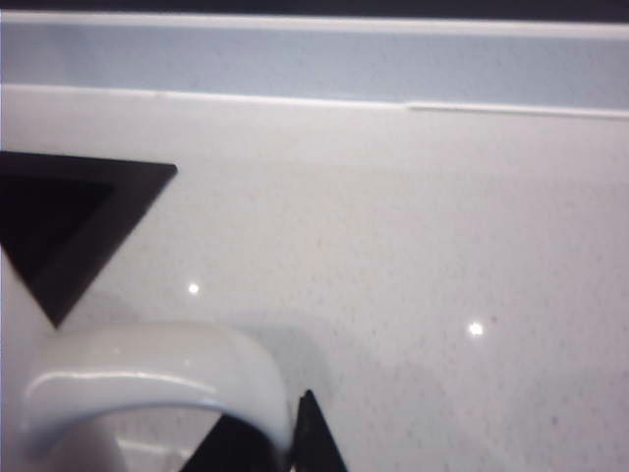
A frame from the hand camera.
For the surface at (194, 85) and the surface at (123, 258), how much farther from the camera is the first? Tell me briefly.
Estimated 5.5 inches.

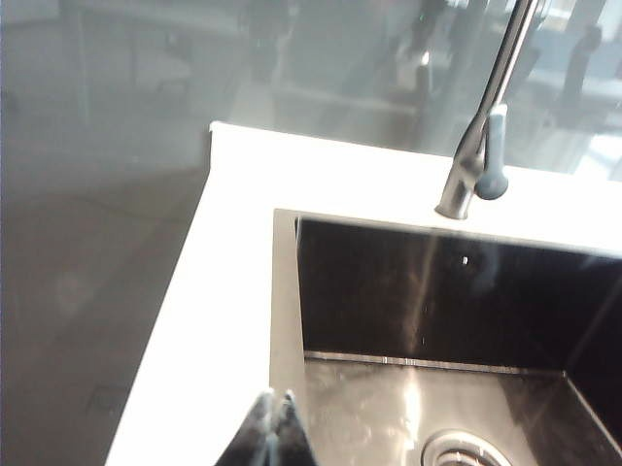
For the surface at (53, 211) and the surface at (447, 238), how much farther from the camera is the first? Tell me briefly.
Estimated 3.2 inches.

